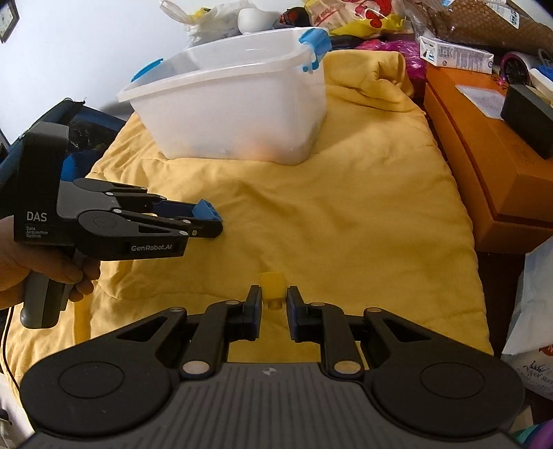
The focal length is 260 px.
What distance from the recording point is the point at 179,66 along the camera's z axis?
366 millimetres

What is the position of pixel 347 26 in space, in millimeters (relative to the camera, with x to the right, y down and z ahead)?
(148, -412, 379)

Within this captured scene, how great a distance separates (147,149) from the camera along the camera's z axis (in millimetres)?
424

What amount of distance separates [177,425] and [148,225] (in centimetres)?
16.7

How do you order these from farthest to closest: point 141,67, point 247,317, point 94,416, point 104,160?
point 141,67 → point 104,160 → point 247,317 → point 94,416

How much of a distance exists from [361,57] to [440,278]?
1.217ft

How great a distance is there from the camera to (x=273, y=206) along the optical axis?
268 millimetres

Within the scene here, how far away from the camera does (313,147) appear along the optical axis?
0.320m

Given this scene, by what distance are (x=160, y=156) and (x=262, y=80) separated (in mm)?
245

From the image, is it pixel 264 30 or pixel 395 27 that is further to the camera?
pixel 264 30

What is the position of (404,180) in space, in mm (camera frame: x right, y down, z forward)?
(139, -56, 248)

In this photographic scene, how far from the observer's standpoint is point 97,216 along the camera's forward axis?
155mm

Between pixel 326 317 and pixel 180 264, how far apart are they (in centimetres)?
19.7

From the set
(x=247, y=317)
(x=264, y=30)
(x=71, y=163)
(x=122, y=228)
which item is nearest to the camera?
(x=247, y=317)

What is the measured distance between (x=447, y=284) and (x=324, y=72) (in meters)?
0.389

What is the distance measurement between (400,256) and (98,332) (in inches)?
12.00

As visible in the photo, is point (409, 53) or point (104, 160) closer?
point (409, 53)

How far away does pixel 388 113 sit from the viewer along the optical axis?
32.9cm

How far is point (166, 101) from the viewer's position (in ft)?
0.896

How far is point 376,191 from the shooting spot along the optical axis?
248mm

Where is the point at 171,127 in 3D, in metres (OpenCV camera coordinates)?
(-0.143, -0.146, 0.318)

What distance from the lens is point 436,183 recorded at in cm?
23.4
